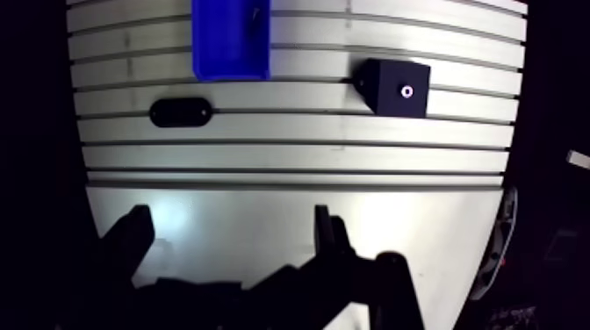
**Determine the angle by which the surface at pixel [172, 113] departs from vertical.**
approximately 67°

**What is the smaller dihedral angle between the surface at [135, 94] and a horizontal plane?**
approximately 0°

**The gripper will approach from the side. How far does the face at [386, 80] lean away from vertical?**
approximately 88°

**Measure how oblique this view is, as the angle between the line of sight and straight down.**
approximately 20°

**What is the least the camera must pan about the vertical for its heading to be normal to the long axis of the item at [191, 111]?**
approximately 3°

